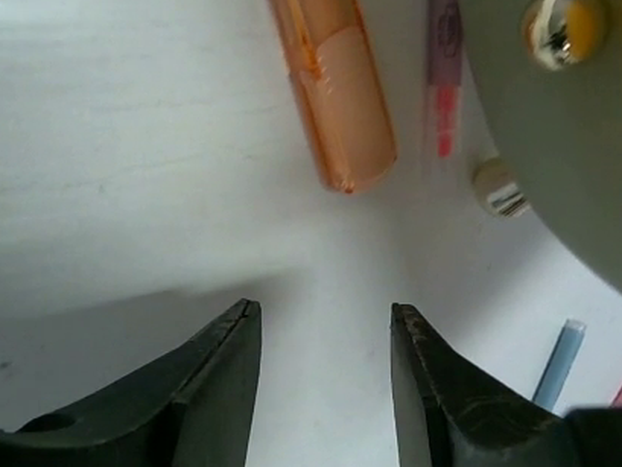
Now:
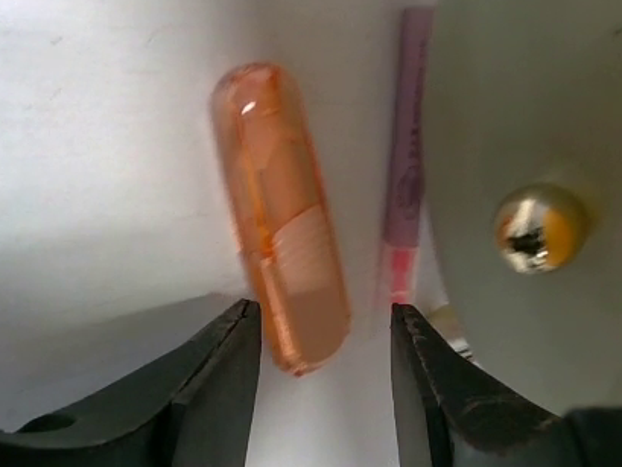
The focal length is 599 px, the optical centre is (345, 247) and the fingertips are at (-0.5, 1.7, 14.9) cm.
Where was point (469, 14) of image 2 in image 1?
out of view
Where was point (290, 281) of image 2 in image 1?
[333, 96]
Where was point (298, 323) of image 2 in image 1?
[345, 138]
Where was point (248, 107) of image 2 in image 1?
out of view
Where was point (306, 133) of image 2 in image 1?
out of view
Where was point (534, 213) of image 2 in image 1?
[557, 7]
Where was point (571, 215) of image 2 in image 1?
[593, 6]
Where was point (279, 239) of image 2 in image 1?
[320, 54]
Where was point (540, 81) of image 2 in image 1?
out of view
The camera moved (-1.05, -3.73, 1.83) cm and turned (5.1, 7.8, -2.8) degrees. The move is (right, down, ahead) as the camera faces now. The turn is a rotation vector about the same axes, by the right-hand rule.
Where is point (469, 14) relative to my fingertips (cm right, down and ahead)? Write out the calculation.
Same point in image 1: out of view, so can't triangulate
Estimated depth ≈ 14.4 cm
Right of the camera = (x − centre x) × depth ÷ focal length = (469 − 345) × 14.4 ÷ 599 = 3.0 cm
Down from the camera = (y − centre y) × depth ÷ focal length = (14 − 247) × 14.4 ÷ 599 = -5.6 cm
Offset = (right, down, depth) − fingertips = (3.0, -5.6, 14.4) − (-0.5, 1.7, 14.9) = (3.5, -7.3, -0.5) cm
Would closing now pinch that exact spot? no
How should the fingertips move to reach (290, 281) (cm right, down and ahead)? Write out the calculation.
Same point in image 1: (333, 96)
Lens distortion: small
Corrected for the turn = (333, 96) rotated by (-5.1, -7.8, 2.8) degrees = (258, 148)
Disparity in y = 148 − 281 = -133 px
Pixels from centre = 148 − 247 = -99 px
Depth = (focal length × move down − pixels from centre × move ahead) ÷ disparity = (599 × (-3.73) − (-99) × 1.83) ÷ (-133) = (-2234.27 − (-181.17)) ÷ (-133) = -2053.1 ÷ (-133) = 15.4 cm
Right of the camera = (x − centre x) × depth ÷ focal length = (290 − 345) × 15.4 ÷ 599 = -1.4 cm
Down from the camera = (y − centre y) × depth ÷ focal length = (281 − 247) × 15.4 ÷ 599 = 0.9 cm
Offset = (right, down, depth) − fingertips = (-1.4, 0.9, 15.4) − (-0.5, 1.7, 14.9) = (-0.9, -0.8, 0.5) cm
Would closing now pinch that exact spot? maybe
